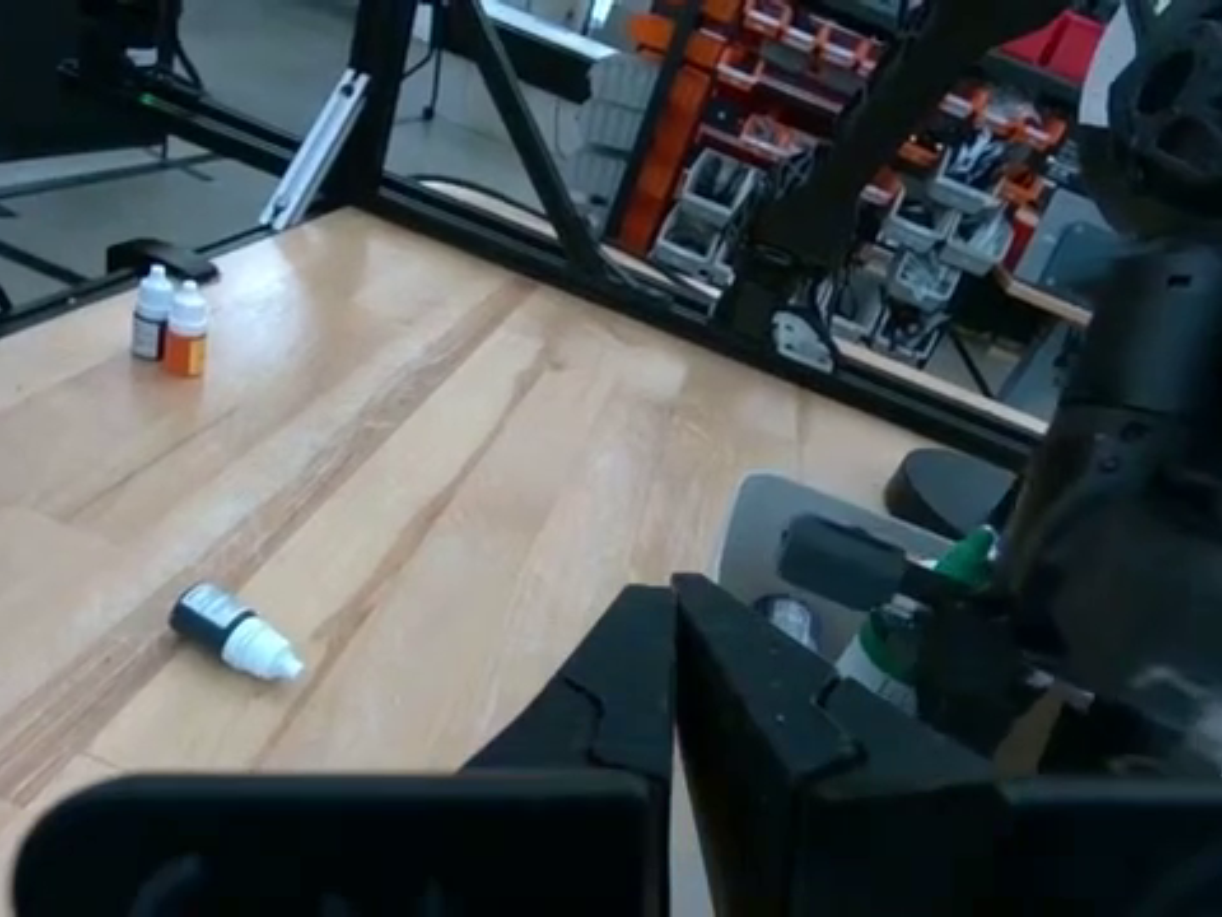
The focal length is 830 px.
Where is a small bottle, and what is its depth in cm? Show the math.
Position in the image: (210, 620)
Opposite edges: (182, 599), (297, 673)
Apparent size = sqrt((297 - 182)^2 + (673 - 599)^2) = 137 px
True size: about 4.7 cm
Depth = focal length * true size / apparent size = 830 * 4.7 / 137 = 28.5 cm
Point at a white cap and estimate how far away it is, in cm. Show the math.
Position in the image: (260, 653)
Opposite edges: (233, 635), (298, 674)
Apparent size = sqrt((298 - 233)^2 + (674 - 635)^2) = 76 px
True size: about 2.6 cm
Depth = focal length * true size / apparent size = 830 * 2.6 / 76 = 28.4 cm
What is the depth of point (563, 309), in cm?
67.0
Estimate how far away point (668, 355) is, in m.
0.659
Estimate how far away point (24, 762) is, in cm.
23.4
